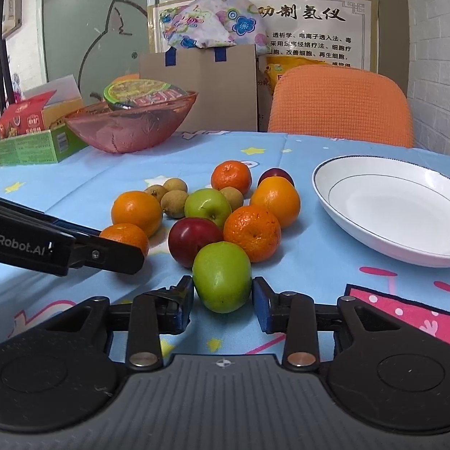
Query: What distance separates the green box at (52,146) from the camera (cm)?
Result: 43.1
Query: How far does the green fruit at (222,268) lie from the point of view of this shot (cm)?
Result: 12.9
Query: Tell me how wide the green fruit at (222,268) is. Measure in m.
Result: 0.029
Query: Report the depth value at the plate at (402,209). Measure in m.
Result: 0.235
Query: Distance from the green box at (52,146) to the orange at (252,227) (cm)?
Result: 45.5
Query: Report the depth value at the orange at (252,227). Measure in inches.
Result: 7.1
